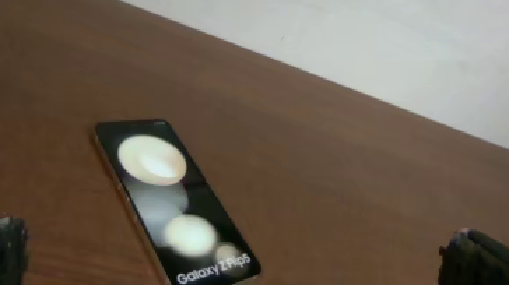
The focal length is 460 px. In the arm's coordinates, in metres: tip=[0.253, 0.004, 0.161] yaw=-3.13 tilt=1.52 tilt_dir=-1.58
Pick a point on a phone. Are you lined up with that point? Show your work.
Phone: pixel (207, 261)
Spot straight below the gripper: below the image
Error right in the image ≈ 0.044 m
Error up in the image ≈ 0.144 m
Image right, in the arm's axes = (cos(yaw), sin(yaw)) = (cos(-3.13), sin(-3.13)) = (-1.000, -0.012)
Image up, in the arm's axes = (-sin(yaw), cos(yaw)) = (0.012, -1.000)
Move = error right × image right + error up × image up = 0.044 × (-1.000, -0.012) + 0.144 × (0.012, -1.000) = (-0.042, -0.145) m
Goal = tip + move = (0.253, 0.004) + (-0.042, -0.145) = (0.211, -0.141) m
Distance to move = √((-0.042)² + (-0.145)²) = 0.151 m
Lined up (within 0.02 m)? 0.151 ≥ 0.02, so no
